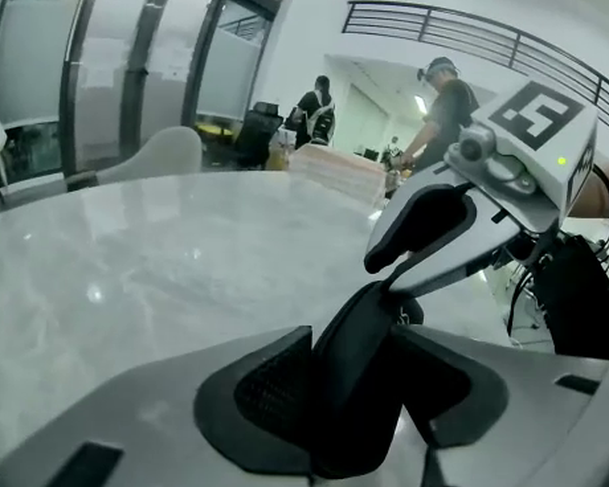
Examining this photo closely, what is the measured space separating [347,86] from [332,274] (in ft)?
16.54

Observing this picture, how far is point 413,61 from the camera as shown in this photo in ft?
6.71

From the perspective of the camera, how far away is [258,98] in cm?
271.7

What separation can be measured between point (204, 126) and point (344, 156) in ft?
7.74

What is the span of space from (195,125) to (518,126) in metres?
3.41

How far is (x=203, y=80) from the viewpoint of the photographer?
2192 mm

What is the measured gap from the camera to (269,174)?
1.871 feet

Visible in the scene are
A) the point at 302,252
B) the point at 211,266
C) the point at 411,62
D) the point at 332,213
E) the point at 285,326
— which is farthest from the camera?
the point at 411,62

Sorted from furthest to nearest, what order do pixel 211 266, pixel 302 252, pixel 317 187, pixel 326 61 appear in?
pixel 326 61, pixel 317 187, pixel 302 252, pixel 211 266

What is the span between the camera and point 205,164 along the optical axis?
2.78 meters

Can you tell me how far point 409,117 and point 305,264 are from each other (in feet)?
17.16

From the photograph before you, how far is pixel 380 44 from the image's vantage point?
2.25m

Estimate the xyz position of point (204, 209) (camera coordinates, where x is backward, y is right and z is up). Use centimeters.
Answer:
(-31.8, -16.3, 5.2)

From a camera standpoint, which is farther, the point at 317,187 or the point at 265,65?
the point at 265,65

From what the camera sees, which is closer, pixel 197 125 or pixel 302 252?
pixel 302 252

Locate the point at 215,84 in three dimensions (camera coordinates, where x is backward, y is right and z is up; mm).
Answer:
(-2337, -1378, 2204)

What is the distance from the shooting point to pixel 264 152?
2.50 meters

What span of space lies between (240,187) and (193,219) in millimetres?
169

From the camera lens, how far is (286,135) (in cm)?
298.2

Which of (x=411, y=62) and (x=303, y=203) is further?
(x=411, y=62)

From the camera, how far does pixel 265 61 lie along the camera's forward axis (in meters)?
2.43

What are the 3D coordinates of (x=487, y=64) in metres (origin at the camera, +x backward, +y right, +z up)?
(-1.408, 2.422, 2.543)

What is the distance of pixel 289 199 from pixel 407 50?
3656 millimetres
